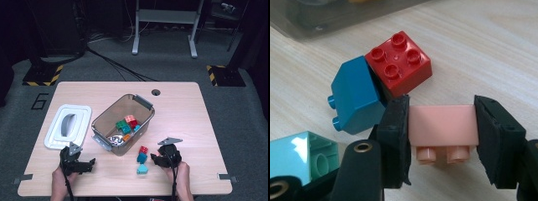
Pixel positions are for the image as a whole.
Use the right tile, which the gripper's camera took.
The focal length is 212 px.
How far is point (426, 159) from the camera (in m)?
0.093
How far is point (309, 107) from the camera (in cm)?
14.9
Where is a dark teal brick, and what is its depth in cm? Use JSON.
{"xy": [356, 95], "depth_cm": 11.2}
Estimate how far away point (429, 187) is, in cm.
12.0
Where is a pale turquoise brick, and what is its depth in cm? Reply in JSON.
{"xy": [295, 157], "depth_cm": 10.3}
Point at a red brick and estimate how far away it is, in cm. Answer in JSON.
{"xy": [400, 65], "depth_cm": 13.1}
